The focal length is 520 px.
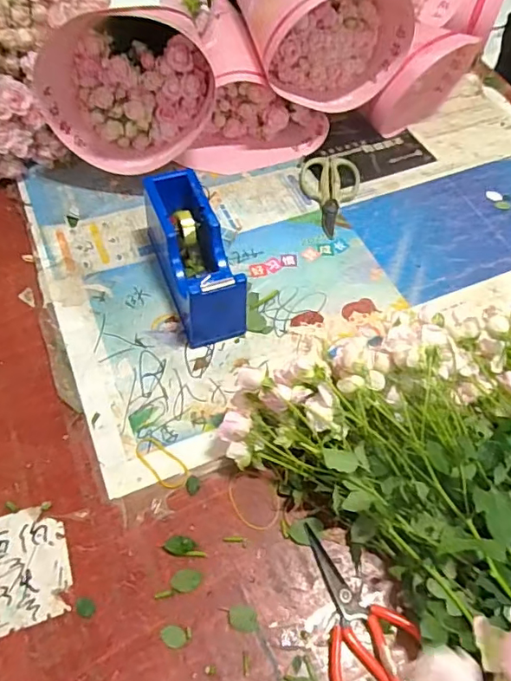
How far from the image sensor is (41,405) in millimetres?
590

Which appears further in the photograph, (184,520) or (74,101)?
(74,101)

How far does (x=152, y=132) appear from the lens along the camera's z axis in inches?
29.78

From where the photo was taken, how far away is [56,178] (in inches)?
31.52

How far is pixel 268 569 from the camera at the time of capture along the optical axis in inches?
20.15

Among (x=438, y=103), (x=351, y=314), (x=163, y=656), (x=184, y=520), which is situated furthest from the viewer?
(x=438, y=103)

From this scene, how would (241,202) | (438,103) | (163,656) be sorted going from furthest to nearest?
(438,103)
(241,202)
(163,656)

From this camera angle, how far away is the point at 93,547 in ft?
1.700

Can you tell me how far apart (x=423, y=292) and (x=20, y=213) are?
0.587 m

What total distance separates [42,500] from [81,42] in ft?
1.921

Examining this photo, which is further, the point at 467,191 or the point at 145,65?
the point at 467,191

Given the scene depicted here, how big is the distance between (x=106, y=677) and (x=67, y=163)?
0.716 m

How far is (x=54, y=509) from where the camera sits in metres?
0.537

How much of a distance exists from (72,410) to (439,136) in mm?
767

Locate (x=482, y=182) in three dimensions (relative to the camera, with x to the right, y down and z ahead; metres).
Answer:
(0.375, -0.261, 0.854)

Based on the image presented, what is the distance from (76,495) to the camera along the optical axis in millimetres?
543

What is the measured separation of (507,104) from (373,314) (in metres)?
0.583

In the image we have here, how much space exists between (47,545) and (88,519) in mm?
45

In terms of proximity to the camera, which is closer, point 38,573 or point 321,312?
point 38,573

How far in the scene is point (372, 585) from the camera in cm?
50.9

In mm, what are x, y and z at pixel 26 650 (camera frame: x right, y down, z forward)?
(-208, 281, 471)

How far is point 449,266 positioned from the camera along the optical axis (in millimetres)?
744

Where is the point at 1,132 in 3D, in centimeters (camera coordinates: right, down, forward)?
(-35.4, -28.9, 72.0)
